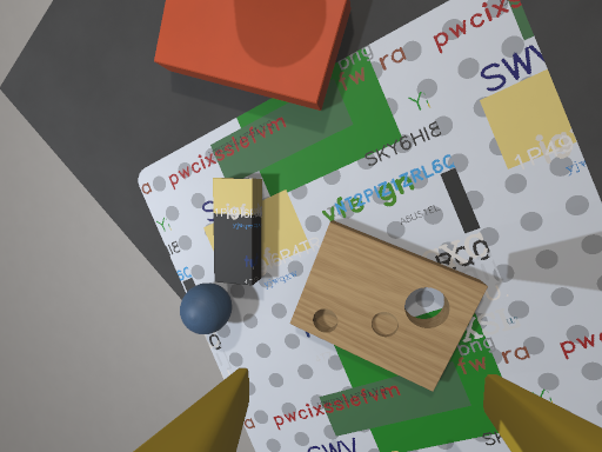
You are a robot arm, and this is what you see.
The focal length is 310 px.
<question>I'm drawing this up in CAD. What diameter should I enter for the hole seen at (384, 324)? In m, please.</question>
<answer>0.021 metres</answer>
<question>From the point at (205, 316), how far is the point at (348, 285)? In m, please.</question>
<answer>0.120 metres</answer>
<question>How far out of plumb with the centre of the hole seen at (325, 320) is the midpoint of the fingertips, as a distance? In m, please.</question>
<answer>0.047 metres</answer>
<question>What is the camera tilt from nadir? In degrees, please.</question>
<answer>14 degrees</answer>
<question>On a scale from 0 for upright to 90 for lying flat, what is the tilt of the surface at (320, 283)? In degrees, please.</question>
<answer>90 degrees</answer>
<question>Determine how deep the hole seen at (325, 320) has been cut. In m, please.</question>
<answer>0.010 metres</answer>
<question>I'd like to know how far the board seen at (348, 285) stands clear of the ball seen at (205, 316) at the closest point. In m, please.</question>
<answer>0.054 metres</answer>
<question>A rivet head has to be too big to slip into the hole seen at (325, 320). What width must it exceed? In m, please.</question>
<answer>0.021 metres</answer>
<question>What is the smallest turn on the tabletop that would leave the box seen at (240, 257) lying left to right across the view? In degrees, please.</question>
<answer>89 degrees</answer>
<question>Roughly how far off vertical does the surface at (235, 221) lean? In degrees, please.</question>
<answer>90 degrees</answer>
